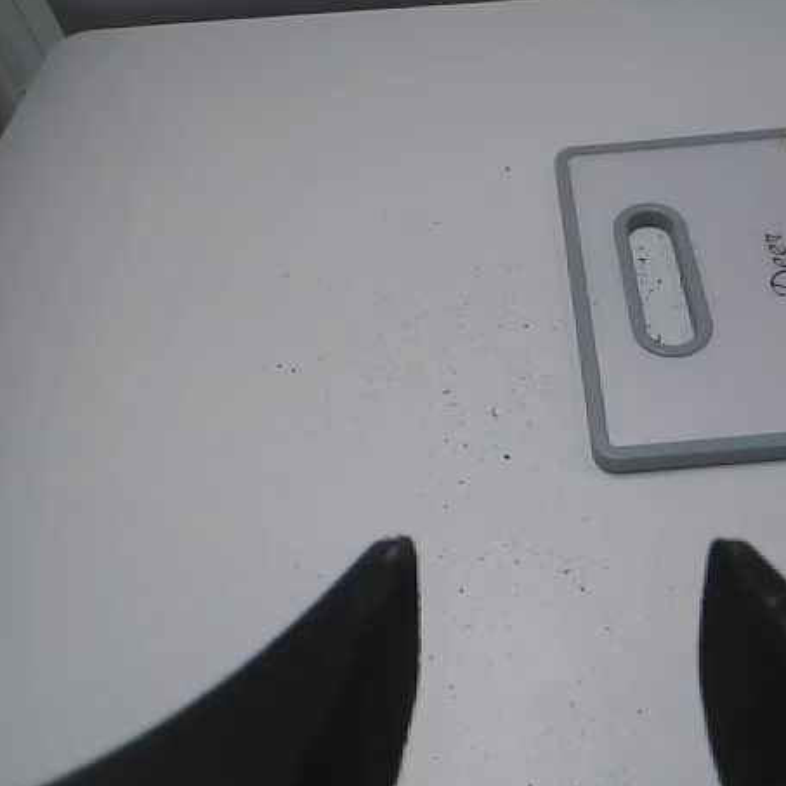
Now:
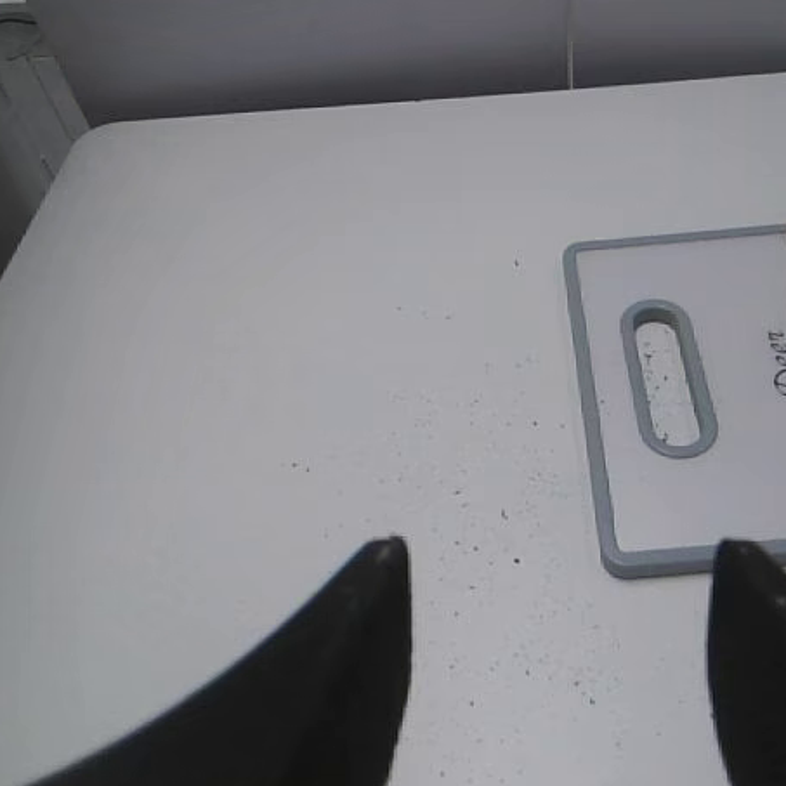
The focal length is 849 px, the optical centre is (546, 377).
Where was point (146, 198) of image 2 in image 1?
[125, 104]
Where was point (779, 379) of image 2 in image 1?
[776, 280]
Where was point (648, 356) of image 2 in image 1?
[642, 260]
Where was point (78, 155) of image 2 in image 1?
[55, 62]
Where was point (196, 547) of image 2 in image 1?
[180, 444]
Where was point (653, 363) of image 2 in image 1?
[647, 267]
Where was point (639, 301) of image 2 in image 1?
[633, 204]
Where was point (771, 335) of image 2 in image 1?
[768, 238]
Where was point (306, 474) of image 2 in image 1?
[291, 374]
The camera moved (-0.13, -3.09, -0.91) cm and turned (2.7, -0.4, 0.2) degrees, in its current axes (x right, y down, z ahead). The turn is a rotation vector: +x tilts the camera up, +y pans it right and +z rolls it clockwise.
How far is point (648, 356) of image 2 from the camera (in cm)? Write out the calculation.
Match in image 1: (642, 260)
Lens distortion: small
Without the rotation = (642, 260) rotated by (-2.7, 0.4, -0.2) degrees = (647, 300)
Disparity in y = 300 - 356 = -56 px
Pixels from centre = 300 - 377 = -77 px
Depth = (focal length * move down - pixels from centre * move ahead) / disparity = (849 * (-3.09) - (-77) * (-0.91)) / (-56) = (-2623.41 - 70.07) / (-56) = -2693.48 / (-56) = 48.1 cm
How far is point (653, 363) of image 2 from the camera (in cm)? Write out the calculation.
Match in image 1: (647, 267)
Lens distortion: small
Without the rotation = (647, 267) rotated by (-2.7, 0.4, -0.2) degrees = (652, 307)
Disparity in y = 307 - 363 = -56 px
Pixels from centre = 307 - 377 = -70 px
Depth = (focal length * move down - pixels from centre * move ahead) / disparity = (849 * (-3.09) - (-70) * (-0.91)) / (-56) = (-2623.41 - 63.7) / (-56) = -2687.11 / (-56) = 48.0 cm
